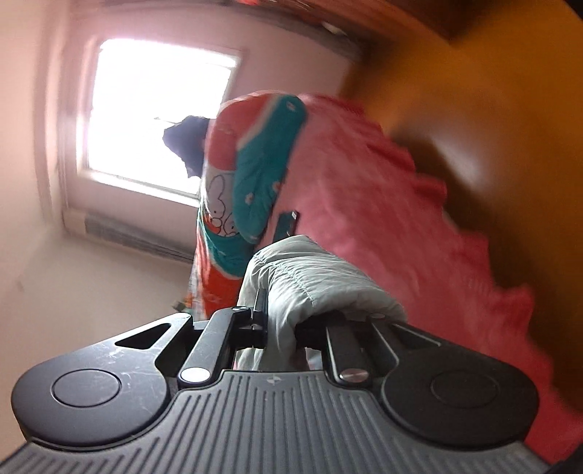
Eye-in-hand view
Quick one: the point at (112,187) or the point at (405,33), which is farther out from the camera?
point at (112,187)

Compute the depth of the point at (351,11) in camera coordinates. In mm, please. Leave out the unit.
864

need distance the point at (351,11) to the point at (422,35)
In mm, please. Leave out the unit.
328

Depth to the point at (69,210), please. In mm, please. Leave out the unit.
2256

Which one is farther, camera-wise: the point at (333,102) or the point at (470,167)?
point at (333,102)

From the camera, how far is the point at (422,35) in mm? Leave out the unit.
774

